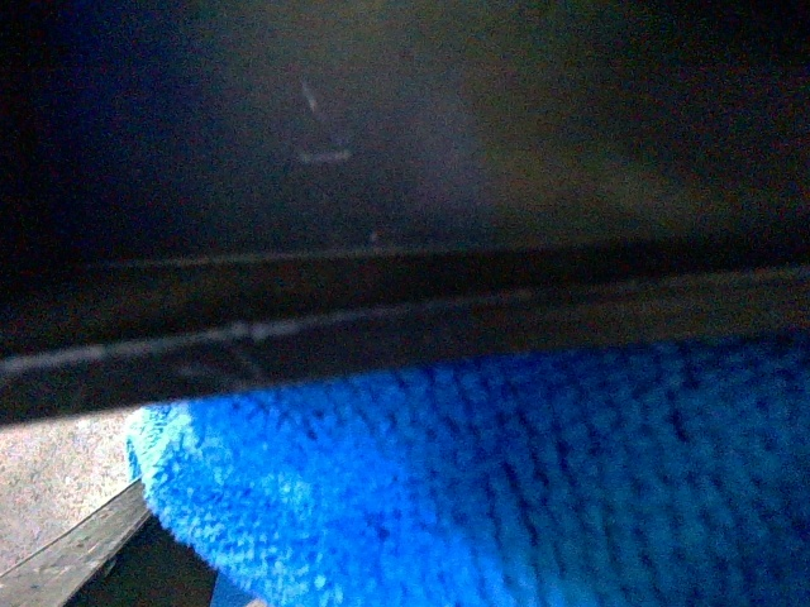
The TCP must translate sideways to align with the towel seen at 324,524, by 2 cm to the left.
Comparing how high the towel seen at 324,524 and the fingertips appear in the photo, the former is lower.
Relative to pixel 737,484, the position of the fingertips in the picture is higher.
